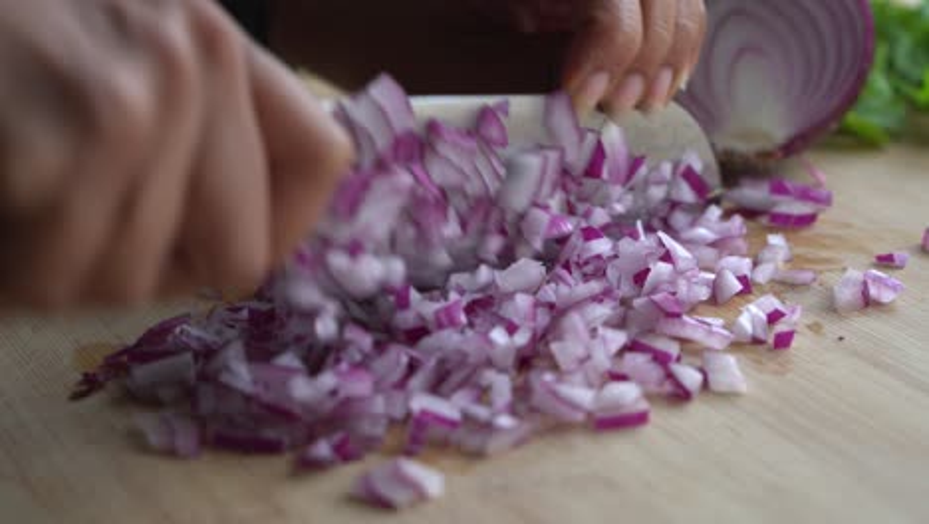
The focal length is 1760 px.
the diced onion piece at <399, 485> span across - 1 centimeter
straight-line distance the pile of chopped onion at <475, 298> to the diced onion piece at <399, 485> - 8 centimeters
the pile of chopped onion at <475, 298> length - 19 centimeters
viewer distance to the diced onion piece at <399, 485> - 38 centimeters
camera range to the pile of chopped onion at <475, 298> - 45 centimeters
